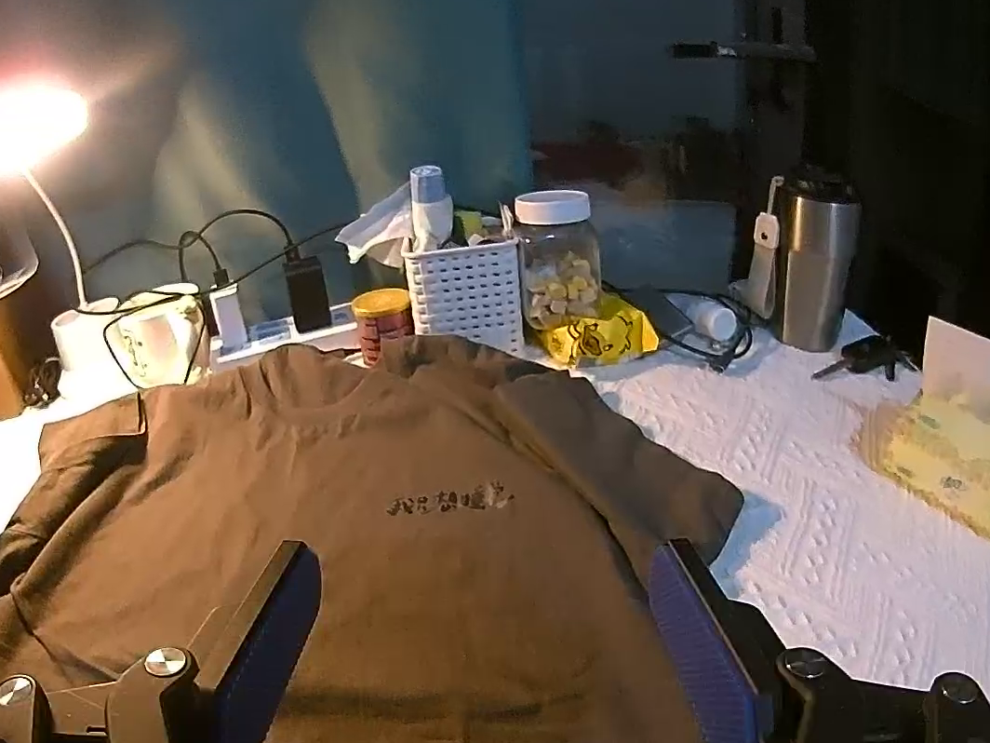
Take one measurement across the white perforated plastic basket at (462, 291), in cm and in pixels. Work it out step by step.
Actual size ≈ 9.3 cm
Opposite edges: (411, 302), (520, 297)
Size in the image = √((520 − 411)² + (302 − 297)²) = 109 px
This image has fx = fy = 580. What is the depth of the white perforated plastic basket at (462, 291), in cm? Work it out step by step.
Distance from the camera = focal length × actual size / size in the image = 580 × 9.3 / 109 = 49.5 cm
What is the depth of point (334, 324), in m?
0.57
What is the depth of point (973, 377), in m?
0.27
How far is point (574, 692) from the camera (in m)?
0.24
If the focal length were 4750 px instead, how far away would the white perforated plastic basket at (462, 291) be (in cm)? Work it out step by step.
Distance from the camera = focal length × actual size / size in the image = 4750 × 9.3 / 109 = 405.3 cm
